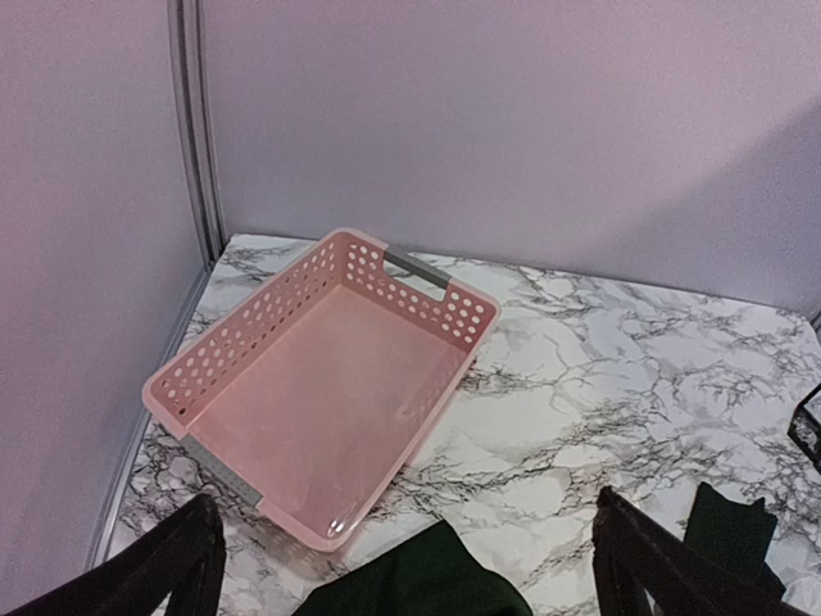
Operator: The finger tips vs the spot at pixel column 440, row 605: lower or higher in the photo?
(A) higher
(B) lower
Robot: A
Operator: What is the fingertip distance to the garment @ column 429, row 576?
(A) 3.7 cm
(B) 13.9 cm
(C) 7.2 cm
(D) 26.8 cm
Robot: D
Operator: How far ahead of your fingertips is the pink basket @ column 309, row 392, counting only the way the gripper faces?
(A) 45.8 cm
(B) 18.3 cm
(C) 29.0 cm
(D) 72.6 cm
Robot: C
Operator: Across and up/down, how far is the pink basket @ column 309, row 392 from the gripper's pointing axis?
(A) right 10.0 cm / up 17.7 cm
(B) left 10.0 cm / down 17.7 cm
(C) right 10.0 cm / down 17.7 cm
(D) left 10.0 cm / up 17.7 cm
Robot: B
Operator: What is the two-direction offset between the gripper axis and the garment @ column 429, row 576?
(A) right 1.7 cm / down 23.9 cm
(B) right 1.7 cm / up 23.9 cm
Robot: A
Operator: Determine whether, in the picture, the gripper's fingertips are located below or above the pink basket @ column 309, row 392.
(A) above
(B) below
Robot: B
